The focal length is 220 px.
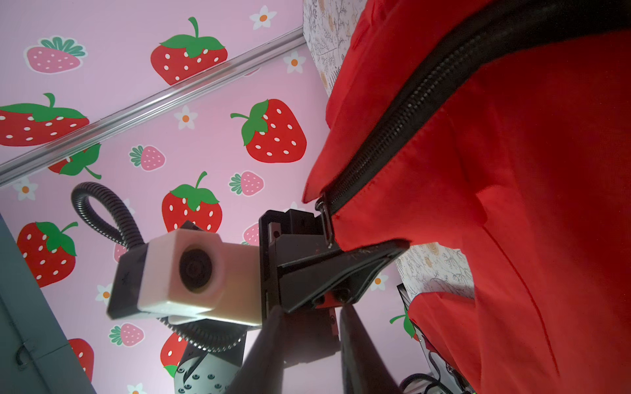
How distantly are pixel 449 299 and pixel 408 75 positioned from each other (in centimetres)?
34.3

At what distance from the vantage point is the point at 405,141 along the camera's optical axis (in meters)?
0.081

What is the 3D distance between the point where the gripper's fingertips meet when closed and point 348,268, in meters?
0.034

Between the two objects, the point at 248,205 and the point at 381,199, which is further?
the point at 248,205

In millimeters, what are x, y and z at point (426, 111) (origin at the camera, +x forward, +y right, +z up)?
(74, 38, 26)

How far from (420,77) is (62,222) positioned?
0.903 meters

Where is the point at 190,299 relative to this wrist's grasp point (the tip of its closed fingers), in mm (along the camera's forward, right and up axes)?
(5, -56, 6)

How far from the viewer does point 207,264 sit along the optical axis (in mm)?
113

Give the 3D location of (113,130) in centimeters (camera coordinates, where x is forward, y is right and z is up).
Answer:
(59.7, -53.6, 15.9)

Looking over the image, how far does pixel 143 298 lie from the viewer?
99 millimetres

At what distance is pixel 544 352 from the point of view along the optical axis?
13.4 centimetres

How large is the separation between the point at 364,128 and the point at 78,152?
843 mm

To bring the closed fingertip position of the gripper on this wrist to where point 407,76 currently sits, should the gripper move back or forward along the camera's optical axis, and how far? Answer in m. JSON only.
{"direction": "back", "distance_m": 0.019}

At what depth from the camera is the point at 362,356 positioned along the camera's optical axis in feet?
0.218

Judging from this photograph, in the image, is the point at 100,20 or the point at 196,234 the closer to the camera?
the point at 196,234

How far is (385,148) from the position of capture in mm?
85

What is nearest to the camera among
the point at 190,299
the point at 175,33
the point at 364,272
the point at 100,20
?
the point at 190,299

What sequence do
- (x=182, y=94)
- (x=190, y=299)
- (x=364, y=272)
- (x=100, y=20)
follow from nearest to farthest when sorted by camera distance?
(x=190, y=299)
(x=364, y=272)
(x=100, y=20)
(x=182, y=94)

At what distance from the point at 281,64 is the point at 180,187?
437 mm

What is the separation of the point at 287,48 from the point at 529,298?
673mm

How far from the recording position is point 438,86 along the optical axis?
7.1cm

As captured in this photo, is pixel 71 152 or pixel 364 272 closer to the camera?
pixel 364 272

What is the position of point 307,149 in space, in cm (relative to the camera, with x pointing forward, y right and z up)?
(65.5, -1.2, 12.2)

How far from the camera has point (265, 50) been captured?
0.599 m

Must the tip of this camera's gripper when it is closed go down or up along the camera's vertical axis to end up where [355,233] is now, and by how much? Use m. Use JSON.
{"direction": "up", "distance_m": 0.031}

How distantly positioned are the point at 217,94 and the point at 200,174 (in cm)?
21.6

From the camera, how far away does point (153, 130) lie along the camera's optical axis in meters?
0.619
